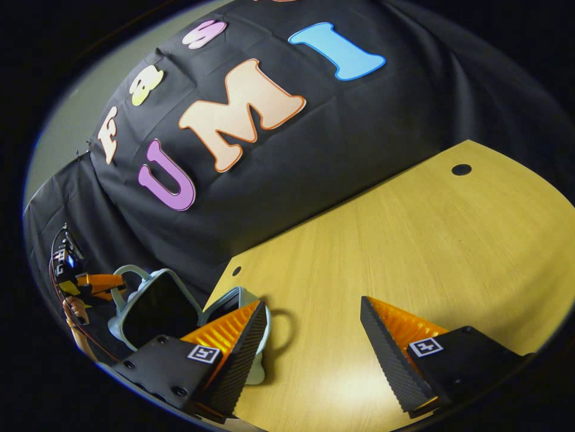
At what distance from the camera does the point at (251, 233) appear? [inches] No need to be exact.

28 inches

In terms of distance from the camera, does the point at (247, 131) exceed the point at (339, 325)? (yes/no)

Yes

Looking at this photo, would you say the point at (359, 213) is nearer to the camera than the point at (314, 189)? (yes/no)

Yes

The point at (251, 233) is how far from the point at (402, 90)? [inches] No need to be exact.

30 inches

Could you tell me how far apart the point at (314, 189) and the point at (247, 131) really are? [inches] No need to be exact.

12 inches

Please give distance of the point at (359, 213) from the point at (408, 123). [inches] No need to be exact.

14 inches

